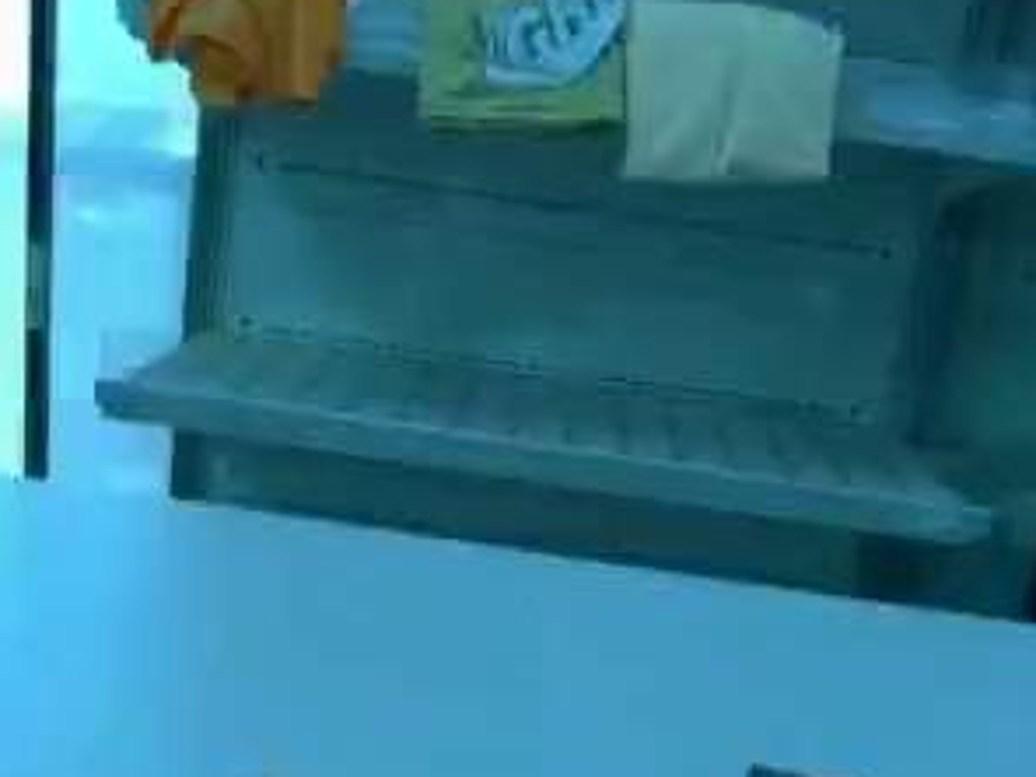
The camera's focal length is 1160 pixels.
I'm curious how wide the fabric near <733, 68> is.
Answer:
0.189 metres
